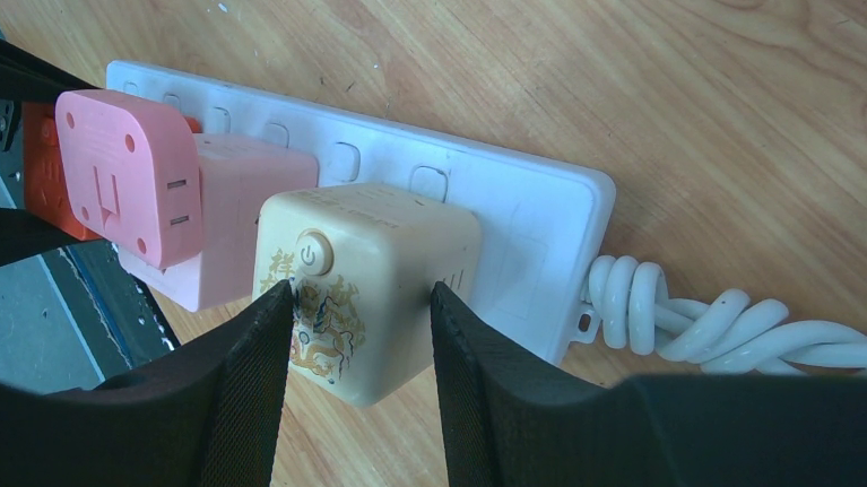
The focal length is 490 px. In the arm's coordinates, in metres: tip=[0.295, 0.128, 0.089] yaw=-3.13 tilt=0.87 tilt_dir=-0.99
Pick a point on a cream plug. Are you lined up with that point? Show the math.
Cream plug: pixel (366, 287)
Spot straight below the gripper: (364, 291)
Offset right in the image: about 0.010 m
Offset up in the image: about 0.007 m
Image right, in the arm's axes = (cos(yaw), sin(yaw)) = (cos(-3.13), sin(-3.13)) = (-1.000, -0.012)
Image up, in the arm's axes = (-sin(yaw), cos(yaw)) = (0.012, -1.000)
Move = offset right * image right + offset up * image up = 0.010 * (-1.000, -0.012) + 0.007 * (0.012, -1.000) = (-0.010, -0.007) m
Goal = tip + move = (0.295, 0.128) + (-0.010, -0.007) = (0.285, 0.121) m
Distance to move = sqrt((-0.010)^2 + (-0.007)^2) = 0.012 m
Lined up (within 0.02 m)? 0.012 < 0.02, so yes
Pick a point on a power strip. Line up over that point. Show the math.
Power strip: pixel (520, 201)
Spot straight below the gripper: (364, 291)
Offset right in the image: about 0.033 m
Offset up in the image: about 0.026 m
Image right, in the arm's axes = (cos(yaw), sin(yaw)) = (cos(-3.13), sin(-3.13)) = (-1.000, -0.012)
Image up, in the arm's axes = (-sin(yaw), cos(yaw)) = (0.012, -1.000)
Move = offset right * image right + offset up * image up = 0.033 * (-1.000, -0.012) + 0.026 * (0.012, -1.000) = (-0.033, -0.026) m
Goal = tip + move = (0.295, 0.128) + (-0.033, -0.026) = (0.262, 0.102) m
Distance to move = sqrt((-0.033)^2 + (-0.026)^2) = 0.042 m
Lined up before the move (within 0.02 m)? 0.042 >= 0.02, so no
